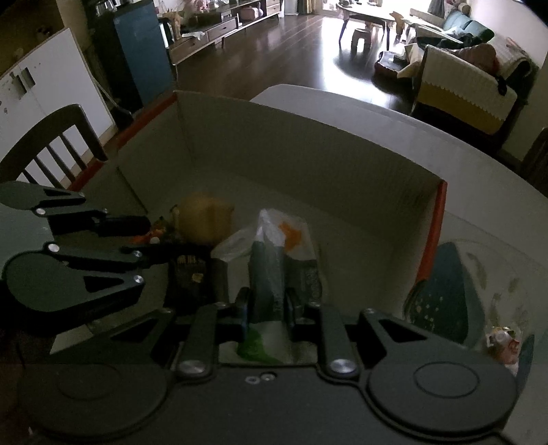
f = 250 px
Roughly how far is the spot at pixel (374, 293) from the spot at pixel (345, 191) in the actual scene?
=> About 4.0 inches apart.
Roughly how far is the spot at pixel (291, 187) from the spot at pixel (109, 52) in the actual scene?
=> About 82.7 inches apart.
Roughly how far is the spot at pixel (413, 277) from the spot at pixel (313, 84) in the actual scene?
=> About 83.1 inches apart.
